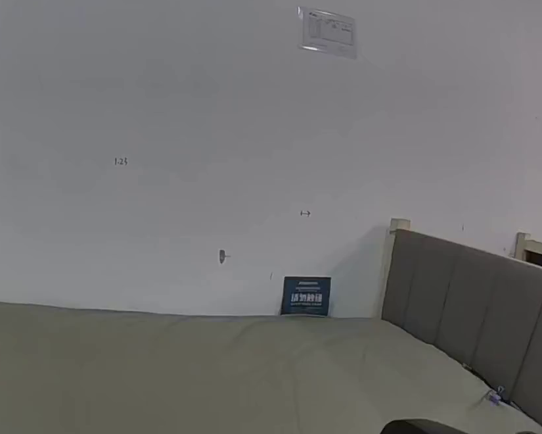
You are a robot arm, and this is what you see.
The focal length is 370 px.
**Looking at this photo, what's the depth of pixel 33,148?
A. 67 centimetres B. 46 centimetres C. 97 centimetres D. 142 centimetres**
C.

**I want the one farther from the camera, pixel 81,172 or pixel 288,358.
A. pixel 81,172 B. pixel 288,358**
A.

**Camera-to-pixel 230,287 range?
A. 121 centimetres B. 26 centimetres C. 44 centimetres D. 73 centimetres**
A.

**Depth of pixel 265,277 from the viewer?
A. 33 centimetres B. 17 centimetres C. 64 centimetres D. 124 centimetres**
D.

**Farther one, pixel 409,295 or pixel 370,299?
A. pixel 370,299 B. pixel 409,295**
A.

